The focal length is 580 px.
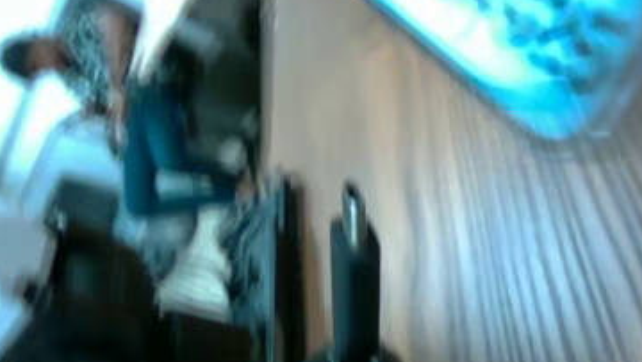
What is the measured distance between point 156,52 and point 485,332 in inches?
75.29

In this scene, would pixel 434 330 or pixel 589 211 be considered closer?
pixel 589 211

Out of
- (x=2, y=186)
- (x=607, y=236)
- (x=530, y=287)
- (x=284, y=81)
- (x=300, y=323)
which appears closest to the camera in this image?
(x=607, y=236)

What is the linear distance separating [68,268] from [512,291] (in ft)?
0.715

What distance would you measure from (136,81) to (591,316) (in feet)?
7.064

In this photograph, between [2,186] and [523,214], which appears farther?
[2,186]

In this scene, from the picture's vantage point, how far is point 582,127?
230 mm

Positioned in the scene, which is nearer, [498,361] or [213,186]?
[498,361]

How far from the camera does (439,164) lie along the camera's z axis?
30.3cm

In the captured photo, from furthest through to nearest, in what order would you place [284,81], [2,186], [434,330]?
[2,186]
[284,81]
[434,330]

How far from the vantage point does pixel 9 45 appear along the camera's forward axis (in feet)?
7.657

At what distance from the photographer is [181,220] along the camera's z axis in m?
2.731

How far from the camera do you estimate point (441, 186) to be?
0.297m

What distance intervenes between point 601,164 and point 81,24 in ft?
7.850

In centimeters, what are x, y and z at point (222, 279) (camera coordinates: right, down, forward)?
(-6.8, 6.9, 41.4)

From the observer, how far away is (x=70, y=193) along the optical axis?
10.068 ft

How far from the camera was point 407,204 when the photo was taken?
31.8 cm

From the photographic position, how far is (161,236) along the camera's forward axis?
280.4 cm

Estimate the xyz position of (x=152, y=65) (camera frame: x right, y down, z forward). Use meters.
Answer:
(-0.579, -0.403, 2.036)

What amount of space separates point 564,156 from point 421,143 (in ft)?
0.328

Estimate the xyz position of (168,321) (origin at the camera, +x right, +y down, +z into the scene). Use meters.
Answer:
(-0.085, 0.079, 0.334)

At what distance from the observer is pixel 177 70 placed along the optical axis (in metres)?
2.199

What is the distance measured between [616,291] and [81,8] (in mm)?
2453
